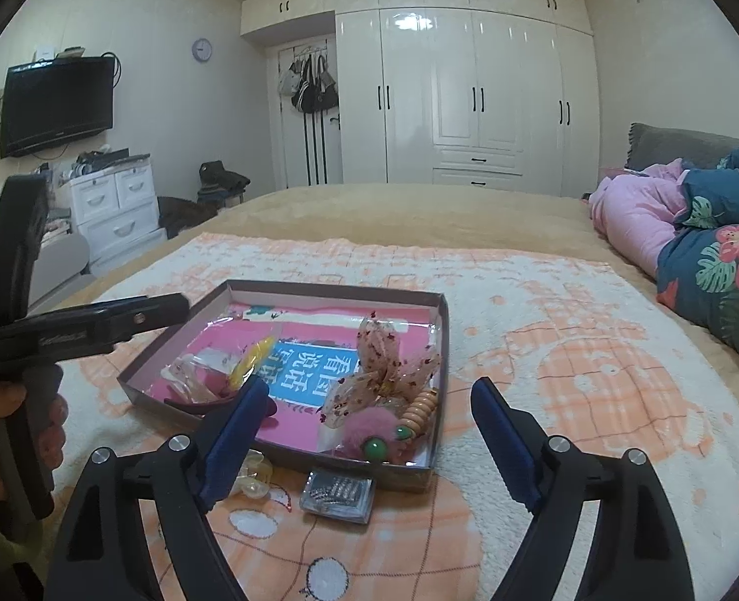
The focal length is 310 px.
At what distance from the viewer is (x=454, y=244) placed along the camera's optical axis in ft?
2.078

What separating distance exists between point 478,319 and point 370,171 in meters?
2.447

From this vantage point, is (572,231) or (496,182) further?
(496,182)

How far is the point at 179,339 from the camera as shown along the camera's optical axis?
0.317 meters

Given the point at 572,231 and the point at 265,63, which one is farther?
the point at 265,63

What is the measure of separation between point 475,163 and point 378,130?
0.871 m

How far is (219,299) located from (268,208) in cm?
79.8

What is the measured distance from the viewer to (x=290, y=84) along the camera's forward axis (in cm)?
260.8

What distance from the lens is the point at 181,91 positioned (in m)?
1.595

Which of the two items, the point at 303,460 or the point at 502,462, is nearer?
the point at 502,462

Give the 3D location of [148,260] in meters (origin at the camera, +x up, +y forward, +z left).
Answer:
(0.103, 0.635, 0.571)

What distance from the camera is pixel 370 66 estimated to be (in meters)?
2.048

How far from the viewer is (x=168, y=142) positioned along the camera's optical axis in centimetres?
164.9

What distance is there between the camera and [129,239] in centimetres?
119.5

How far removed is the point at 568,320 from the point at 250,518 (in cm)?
40.8

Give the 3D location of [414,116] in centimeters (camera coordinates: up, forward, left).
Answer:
(154.3, 221.0, -37.3)

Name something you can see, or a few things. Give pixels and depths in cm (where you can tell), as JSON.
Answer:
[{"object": "shallow brown box", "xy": [439, 333]}, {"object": "pink pom-pom tie", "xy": [365, 430]}, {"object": "orange spiral tie", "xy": [419, 410]}, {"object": "orange-and-white blanket", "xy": [571, 372], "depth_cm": 26.0}, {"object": "spotted bow", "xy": [387, 367], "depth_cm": 23.0}, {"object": "pearl hair clip", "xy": [255, 474], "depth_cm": 17.1}]

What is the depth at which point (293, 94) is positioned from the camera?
2.671m
